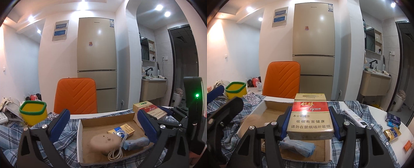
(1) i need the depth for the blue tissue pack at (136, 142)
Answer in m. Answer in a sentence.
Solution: It's roughly 0.166 meters from the lens.
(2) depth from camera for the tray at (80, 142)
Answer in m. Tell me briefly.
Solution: Maybe 0.186 meters.
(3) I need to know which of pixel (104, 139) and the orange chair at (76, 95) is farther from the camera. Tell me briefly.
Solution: The orange chair at (76, 95), I'd say.
